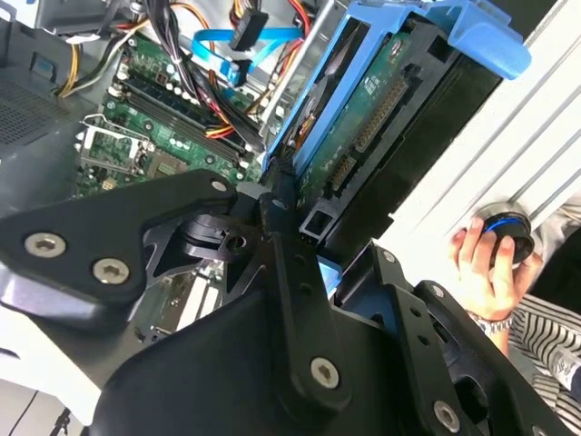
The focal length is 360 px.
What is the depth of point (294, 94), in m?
0.244
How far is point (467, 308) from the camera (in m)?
0.476
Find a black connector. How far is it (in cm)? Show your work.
Location: (252, 22)
Opposite edges: (238, 25), (259, 36)
Size in pixels = sqrt((259 - 238)^2 + (36 - 25)^2) = 24 px
Physical size: about 1.4 cm
Depth = focal length * physical size / size in pixels = 360 * 1.4 / 24 = 21.0 cm
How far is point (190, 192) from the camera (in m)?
0.100
